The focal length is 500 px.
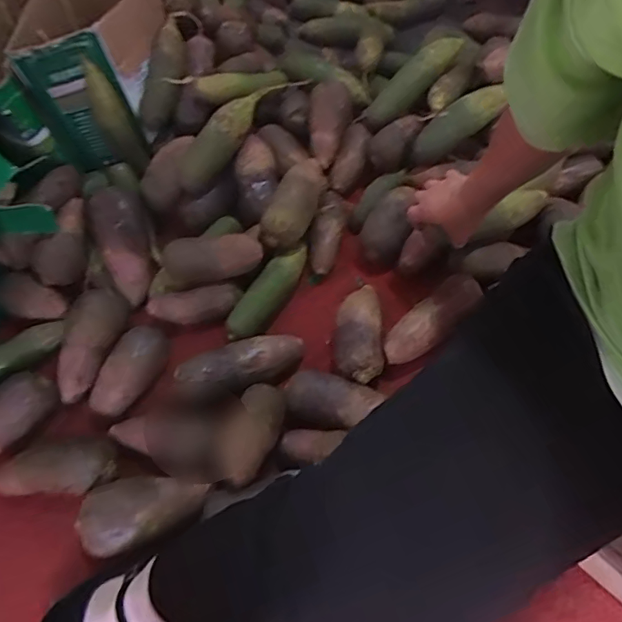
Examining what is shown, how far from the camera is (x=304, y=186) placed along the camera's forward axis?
0.77 m

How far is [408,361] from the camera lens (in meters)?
0.69

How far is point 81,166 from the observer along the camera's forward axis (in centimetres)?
89.1

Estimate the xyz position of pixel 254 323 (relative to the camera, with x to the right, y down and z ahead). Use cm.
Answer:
(-8.5, 1.9, 75.0)

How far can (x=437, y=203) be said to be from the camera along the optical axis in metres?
0.64

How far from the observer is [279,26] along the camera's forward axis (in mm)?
1150

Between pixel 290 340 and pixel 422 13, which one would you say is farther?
pixel 422 13

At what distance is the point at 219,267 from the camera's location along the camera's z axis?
751 millimetres

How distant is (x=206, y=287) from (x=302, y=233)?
17.1cm

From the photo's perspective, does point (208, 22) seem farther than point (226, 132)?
Yes

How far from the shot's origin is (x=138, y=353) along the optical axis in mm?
705

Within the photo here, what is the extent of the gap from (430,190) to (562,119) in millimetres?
343

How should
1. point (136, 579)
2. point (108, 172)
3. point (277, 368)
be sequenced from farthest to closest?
point (108, 172), point (277, 368), point (136, 579)

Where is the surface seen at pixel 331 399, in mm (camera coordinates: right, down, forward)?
(26, 113, 638)

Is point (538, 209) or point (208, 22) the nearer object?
point (538, 209)

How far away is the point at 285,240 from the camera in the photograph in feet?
2.52

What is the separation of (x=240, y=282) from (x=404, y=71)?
0.47m

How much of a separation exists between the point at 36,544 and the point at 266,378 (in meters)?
0.38

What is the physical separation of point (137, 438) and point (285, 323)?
0.876 feet

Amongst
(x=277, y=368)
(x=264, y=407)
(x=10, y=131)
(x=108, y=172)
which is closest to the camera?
(x=264, y=407)

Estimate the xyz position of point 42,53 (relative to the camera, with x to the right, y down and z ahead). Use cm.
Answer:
(-40.3, -38.7, 74.4)

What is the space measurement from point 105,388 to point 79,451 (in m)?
0.09

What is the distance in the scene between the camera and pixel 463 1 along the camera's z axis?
3.946 ft
